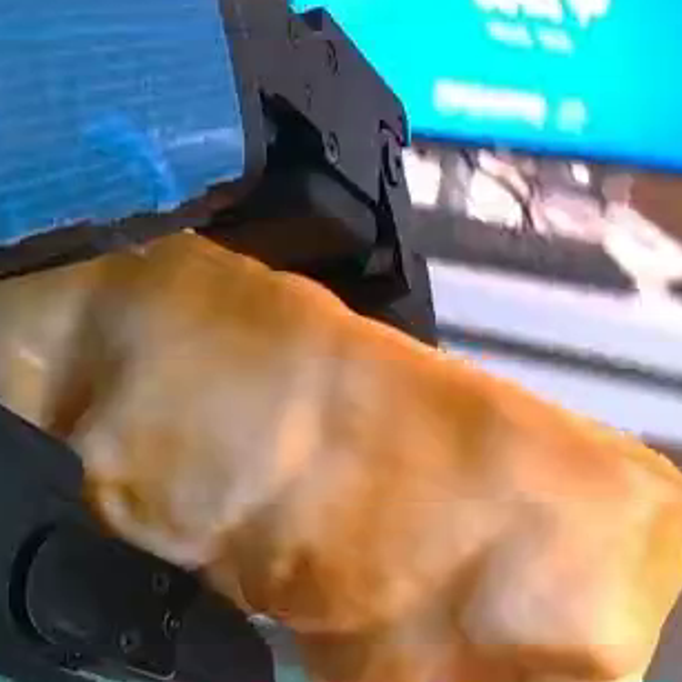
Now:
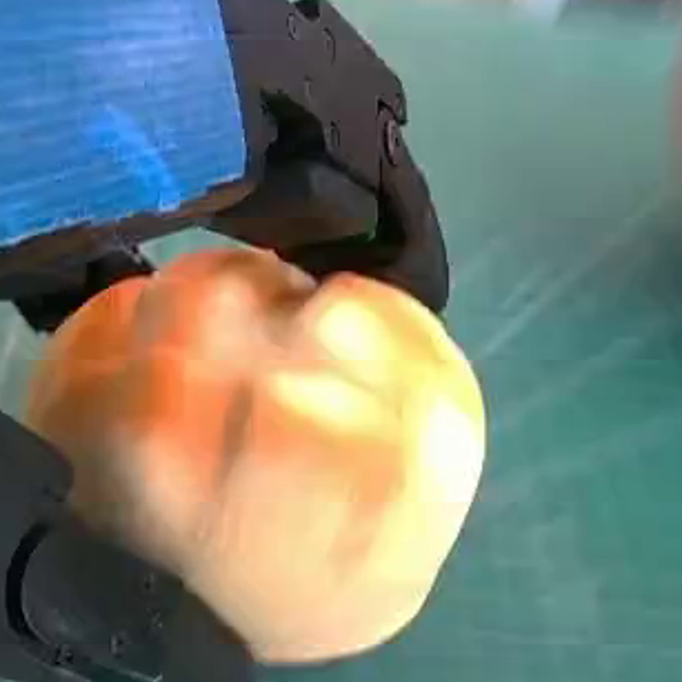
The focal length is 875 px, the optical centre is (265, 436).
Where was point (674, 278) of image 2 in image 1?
out of view
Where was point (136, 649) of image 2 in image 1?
on the gripper
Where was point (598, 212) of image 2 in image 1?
out of view
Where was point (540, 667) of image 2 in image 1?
out of view
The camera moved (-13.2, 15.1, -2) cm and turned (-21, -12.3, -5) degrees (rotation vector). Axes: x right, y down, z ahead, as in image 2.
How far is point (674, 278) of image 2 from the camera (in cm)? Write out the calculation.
Match in image 1: out of view, so can't triangulate
Depth ≈ 28.5 cm
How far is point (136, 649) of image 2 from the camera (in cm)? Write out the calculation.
Match in image 1: it moves with the camera, so can't triangulate
Depth ≈ 9.8 cm
